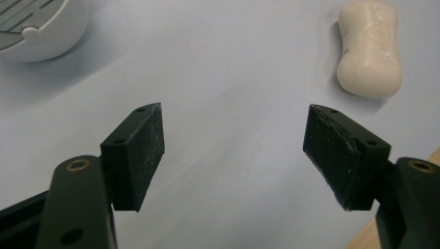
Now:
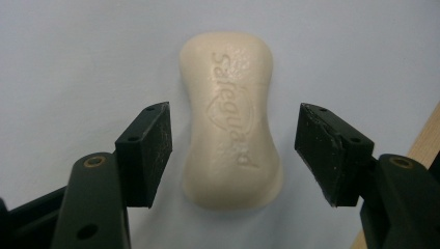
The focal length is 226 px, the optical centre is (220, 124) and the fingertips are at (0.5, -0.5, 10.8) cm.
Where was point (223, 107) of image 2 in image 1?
[375, 32]
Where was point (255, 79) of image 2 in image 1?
[392, 23]
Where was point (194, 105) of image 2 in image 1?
[353, 32]
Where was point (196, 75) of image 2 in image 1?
[358, 16]
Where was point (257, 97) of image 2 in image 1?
[393, 32]
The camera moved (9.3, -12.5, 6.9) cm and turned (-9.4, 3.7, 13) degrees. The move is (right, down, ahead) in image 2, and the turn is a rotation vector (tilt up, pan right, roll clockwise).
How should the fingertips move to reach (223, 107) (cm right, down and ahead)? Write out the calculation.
Match in image 1: (375, 32)
Lens distortion: small
Without the rotation = (375, 32) rotated by (9.4, -3.7, -13) degrees = (338, -44)
Disparity in y = -44 - 107 = -151 px
Pixels from centre = -44 - 124 = -168 px
Depth = (focal length * move down - pixels from centre * move ahead) / disparity = (226 * (-12.5) - (-168) * 6.9) / (-151) = (-2825 - (-1159.2)) / (-151) = -1665.8 / (-151) = 11.0 cm
Right of the camera = (x - centre x) * depth / focal length = (223 - 220) * 11.0 / 226 = 0.1 cm
Down from the camera = (y - centre y) * depth / focal length = (107 - 124) * 11.0 / 226 = -0.8 cm
From the fingertips = (right, down, depth) - fingertips = (0.1, -0.8, 11.0) - (0.5, -0.5, 10.8) = (-0.4, -0.3, 0.2) cm
Between the fingers? yes
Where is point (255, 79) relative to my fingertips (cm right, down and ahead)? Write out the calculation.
Match in image 1: (392, 23)
Lens distortion: small
Without the rotation = (392, 23) rotated by (9.4, -3.7, -13) degrees = (354, -58)
Disparity in y = -58 - 79 = -137 px
Pixels from centre = -58 - 124 = -182 px
Depth = (focal length * move down - pixels from centre * move ahead) / disparity = (226 * (-12.5) - (-182) * 6.9) / (-137) = (-2825 - (-1255.8)) / (-137) = -1569.2 / (-137) = 11.5 cm
Right of the camera = (x - centre x) * depth / focal length = (255 - 220) * 11.5 / 226 = 1.8 cm
Down from the camera = (y - centre y) * depth / focal length = (79 - 124) * 11.5 / 226 = -2.3 cm
From the fingertips = (right, down, depth) - fingertips = (1.8, -2.3, 11.5) - (0.5, -0.5, 10.8) = (1.3, -1.8, 0.7) cm
Between the fingers? maybe
